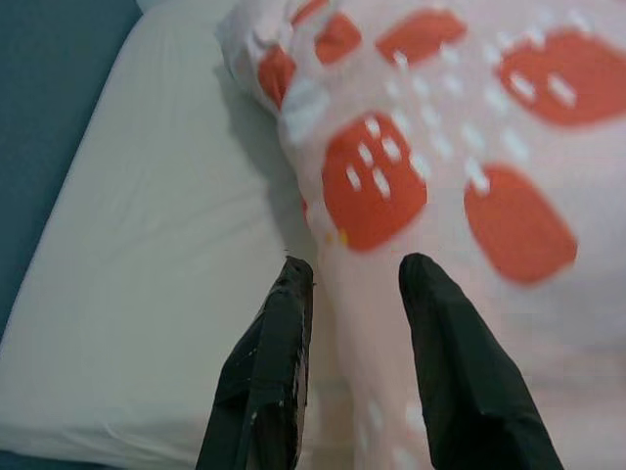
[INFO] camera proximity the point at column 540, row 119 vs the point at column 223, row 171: the point at column 540, row 119
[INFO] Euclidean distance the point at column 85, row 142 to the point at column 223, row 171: 10.8 inches
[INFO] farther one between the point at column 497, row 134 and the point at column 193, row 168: the point at column 193, row 168
